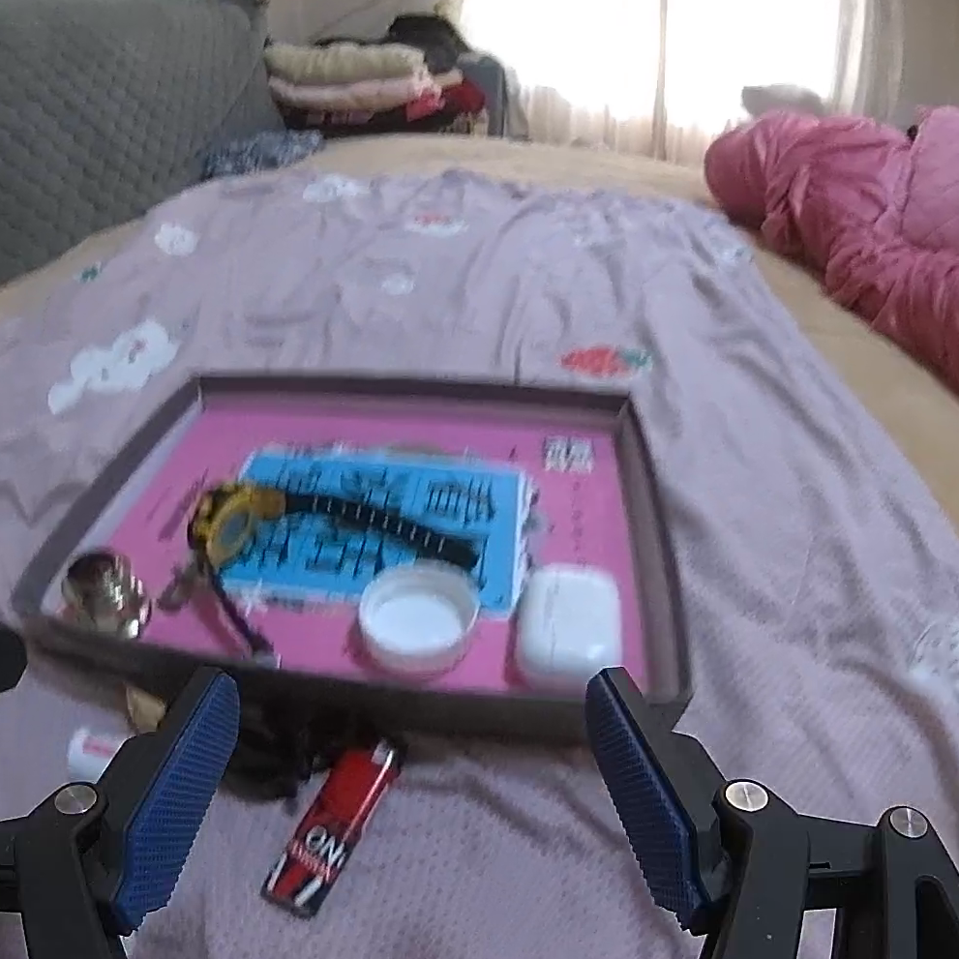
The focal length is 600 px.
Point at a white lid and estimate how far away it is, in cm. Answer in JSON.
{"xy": [418, 616], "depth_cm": 25.6}
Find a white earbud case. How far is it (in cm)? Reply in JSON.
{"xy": [568, 621], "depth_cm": 23.4}
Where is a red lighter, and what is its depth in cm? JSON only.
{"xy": [336, 815], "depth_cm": 20.0}
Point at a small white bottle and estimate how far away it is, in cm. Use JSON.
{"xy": [89, 752], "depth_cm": 20.1}
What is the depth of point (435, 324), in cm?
50.3
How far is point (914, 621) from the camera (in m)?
0.245
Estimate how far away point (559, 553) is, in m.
0.294
